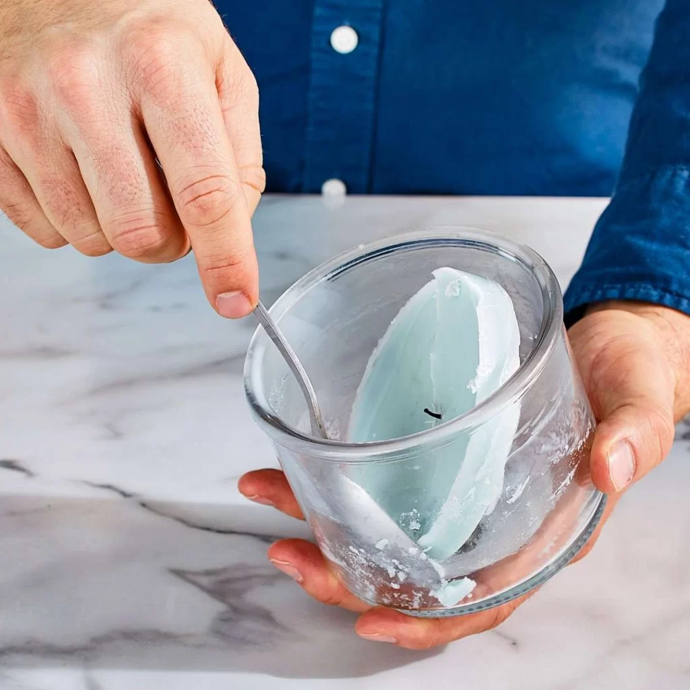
Question: Exceeds 10 centimetres in width: the wax chunk at x=432, y=394? Yes or no?
Answer: no

Question: I need the actual distance from the wax chunk at x=432, y=394 to the metal spoon at x=294, y=369, not the on-screen one. Measure in centimeters. Roughly is fine. Digits only.
Answer: 4

Question: Compute the depth of the metal spoon in camera coordinates. Measure in centimeters. Roughly is fine. Digits only.
Answer: 40

Question: Next: overall length of the wax chunk at x=432, y=394. Measure in centimeters. Roughly is fine. Digits only.
Answer: 9

